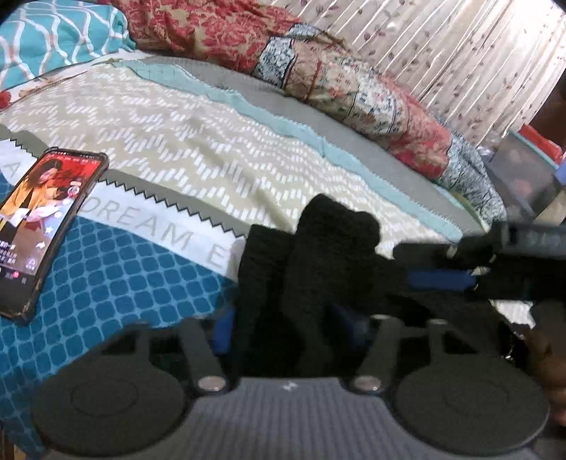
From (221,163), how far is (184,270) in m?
0.12

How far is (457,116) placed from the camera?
3.832 feet

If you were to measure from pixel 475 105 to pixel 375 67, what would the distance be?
652 mm

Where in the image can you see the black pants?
[318,241]

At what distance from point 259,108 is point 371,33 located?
995mm

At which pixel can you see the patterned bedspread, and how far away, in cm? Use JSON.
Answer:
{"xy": [177, 149], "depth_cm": 22.5}

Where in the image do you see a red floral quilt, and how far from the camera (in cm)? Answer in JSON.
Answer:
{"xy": [318, 64], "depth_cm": 55.8}

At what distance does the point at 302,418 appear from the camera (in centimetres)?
4.6

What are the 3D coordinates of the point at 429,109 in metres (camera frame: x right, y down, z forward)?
(0.783, -0.742, 1.179)

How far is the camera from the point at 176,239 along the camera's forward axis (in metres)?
0.17

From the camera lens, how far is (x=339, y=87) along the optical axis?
1.861 ft

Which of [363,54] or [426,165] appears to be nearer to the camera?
[426,165]

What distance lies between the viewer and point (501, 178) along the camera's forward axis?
105.4cm

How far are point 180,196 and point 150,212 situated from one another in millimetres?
32

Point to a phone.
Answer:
(46, 219)

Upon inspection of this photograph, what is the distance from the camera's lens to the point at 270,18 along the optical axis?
0.66 meters

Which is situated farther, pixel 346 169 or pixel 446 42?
pixel 446 42

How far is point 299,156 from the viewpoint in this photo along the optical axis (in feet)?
1.18

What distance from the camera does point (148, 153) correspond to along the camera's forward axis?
8.21 inches

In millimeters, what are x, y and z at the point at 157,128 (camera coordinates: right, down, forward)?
(-141, -123, 239)

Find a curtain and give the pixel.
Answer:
(460, 46)

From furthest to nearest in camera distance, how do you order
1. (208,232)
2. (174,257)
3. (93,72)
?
(93,72) > (208,232) > (174,257)
